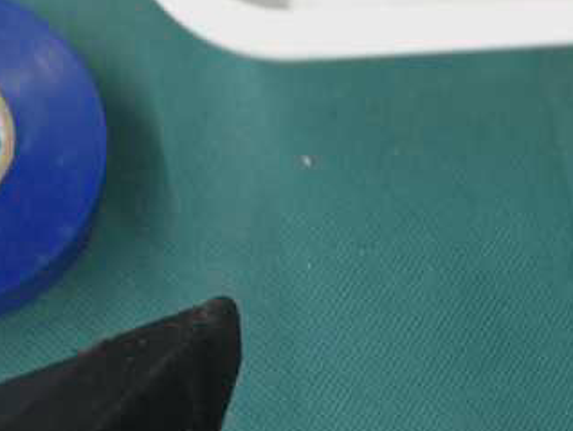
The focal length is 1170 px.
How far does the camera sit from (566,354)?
0.906 feet

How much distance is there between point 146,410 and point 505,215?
0.614 ft

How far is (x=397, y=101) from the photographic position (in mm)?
291

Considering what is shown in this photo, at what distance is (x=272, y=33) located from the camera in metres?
0.24

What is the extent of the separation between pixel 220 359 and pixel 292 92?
15.2 centimetres

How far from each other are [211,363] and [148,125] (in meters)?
0.15

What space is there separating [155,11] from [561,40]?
0.10m

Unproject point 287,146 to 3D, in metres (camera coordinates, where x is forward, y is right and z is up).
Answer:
(0.282, 0.000, 0.016)

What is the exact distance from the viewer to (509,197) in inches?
11.34

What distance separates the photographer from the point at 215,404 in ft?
0.47

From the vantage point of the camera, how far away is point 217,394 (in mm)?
142

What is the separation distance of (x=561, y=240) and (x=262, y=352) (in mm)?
81

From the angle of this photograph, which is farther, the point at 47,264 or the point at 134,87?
the point at 134,87

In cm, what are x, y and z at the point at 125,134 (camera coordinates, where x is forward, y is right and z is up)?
(27.7, -3.7, 1.9)

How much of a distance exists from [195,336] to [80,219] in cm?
12.2

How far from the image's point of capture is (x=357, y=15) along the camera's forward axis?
0.25 meters

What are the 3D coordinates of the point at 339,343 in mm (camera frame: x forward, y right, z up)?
(268, 12, -29)

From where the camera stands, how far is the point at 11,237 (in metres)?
0.24

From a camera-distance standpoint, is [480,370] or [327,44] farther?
[480,370]

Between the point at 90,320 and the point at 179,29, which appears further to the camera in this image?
the point at 179,29

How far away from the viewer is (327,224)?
0.910 ft
